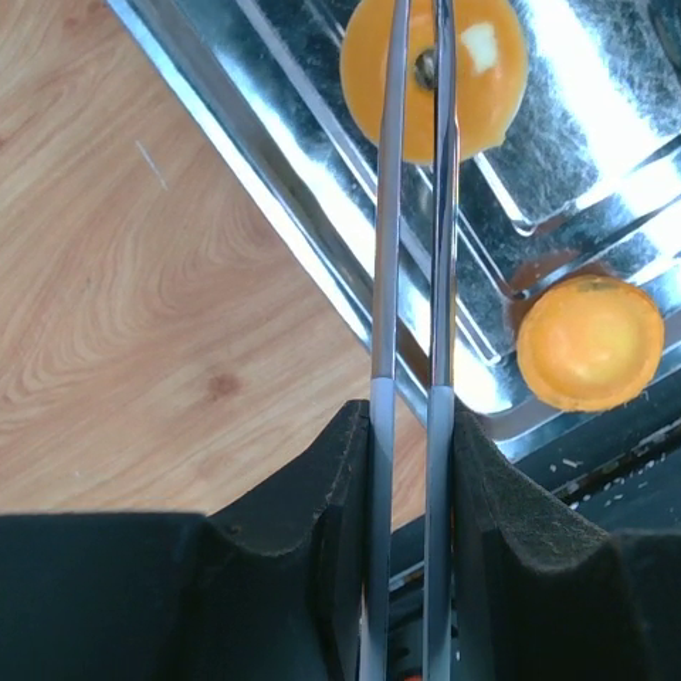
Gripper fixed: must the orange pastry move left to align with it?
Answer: yes
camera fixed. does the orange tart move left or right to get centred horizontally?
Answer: left
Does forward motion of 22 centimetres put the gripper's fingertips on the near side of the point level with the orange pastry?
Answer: no
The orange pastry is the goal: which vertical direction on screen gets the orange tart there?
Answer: down
